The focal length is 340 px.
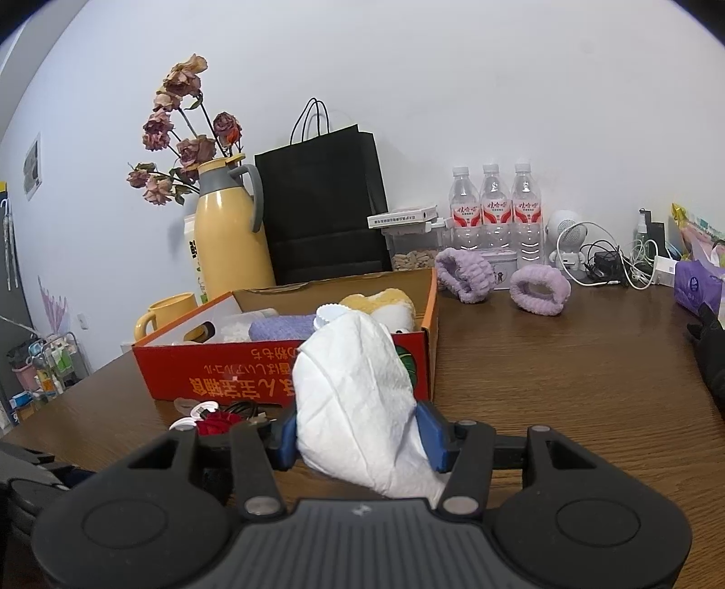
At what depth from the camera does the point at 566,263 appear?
1.856 feet

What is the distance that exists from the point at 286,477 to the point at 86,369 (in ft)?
6.401

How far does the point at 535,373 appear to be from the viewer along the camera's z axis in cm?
28.6

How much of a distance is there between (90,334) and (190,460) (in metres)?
1.807

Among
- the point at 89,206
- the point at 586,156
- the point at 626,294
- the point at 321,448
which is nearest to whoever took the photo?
the point at 321,448

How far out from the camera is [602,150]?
49.4cm

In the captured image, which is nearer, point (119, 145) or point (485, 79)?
point (485, 79)

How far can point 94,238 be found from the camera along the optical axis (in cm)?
104.2

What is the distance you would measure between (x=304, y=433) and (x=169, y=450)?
45 mm

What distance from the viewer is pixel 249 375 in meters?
0.286

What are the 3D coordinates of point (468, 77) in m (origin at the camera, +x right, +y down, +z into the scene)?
(0.216, -0.513, 0.528)

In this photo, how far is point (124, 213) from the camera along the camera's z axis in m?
0.940

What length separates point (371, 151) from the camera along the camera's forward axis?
0.602 meters

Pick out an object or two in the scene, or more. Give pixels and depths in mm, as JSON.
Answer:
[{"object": "red cardboard box", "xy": [226, 375], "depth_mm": 294}, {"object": "black bag", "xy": [321, 204], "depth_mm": 622}, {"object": "white tissue packet", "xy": [358, 398], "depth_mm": 114}, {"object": "yellow thermos", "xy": [231, 235], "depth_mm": 547}]

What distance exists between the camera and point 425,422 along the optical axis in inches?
4.41

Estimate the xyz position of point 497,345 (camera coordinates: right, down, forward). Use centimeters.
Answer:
(14.9, 2.1, 35.4)

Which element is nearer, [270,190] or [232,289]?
[232,289]

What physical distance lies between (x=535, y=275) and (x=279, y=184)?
20.42 inches
